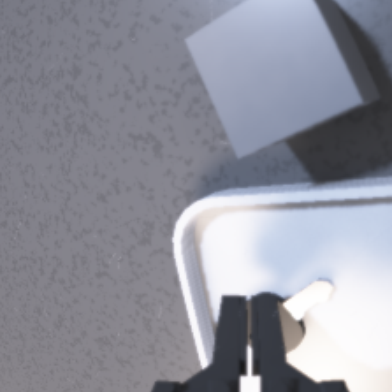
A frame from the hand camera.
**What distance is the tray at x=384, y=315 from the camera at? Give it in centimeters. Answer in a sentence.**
Measured from the camera, the tray at x=384, y=315 is 12.8 cm away.

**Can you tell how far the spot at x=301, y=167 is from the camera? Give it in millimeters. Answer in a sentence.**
From the lens, the spot at x=301, y=167 is about 134 mm away.

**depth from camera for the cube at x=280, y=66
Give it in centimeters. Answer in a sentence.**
In this image, the depth of the cube at x=280, y=66 is roughly 9.5 cm.

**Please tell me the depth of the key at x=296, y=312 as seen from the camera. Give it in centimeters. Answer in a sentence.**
Along the camera's viewing axis, the key at x=296, y=312 is 14.2 cm out.

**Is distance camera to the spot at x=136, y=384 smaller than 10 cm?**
no

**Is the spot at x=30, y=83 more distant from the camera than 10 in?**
no

